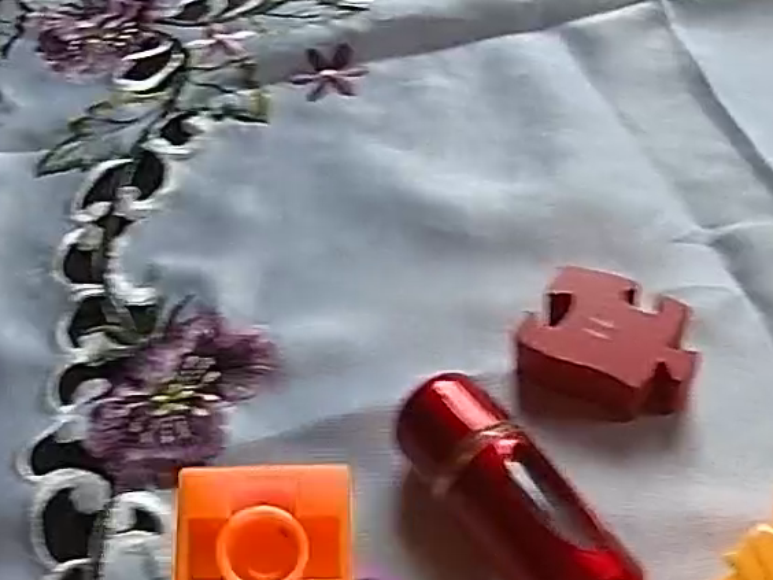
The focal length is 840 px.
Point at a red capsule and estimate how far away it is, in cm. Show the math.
Pixel: (520, 506)
Edges: (477, 542), (559, 472)
Apparent span = √((559 - 477)² + (542 - 472)²) = 108 px
Physical span ≈ 2.4 cm
Depth = focal length × physical span / apparent span = 840 × 2.4 / 108 = 18.7 cm
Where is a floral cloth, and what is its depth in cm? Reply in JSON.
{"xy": [568, 122], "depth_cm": 26.4}
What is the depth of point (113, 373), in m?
0.251
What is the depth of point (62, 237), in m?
0.289
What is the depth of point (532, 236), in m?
0.243
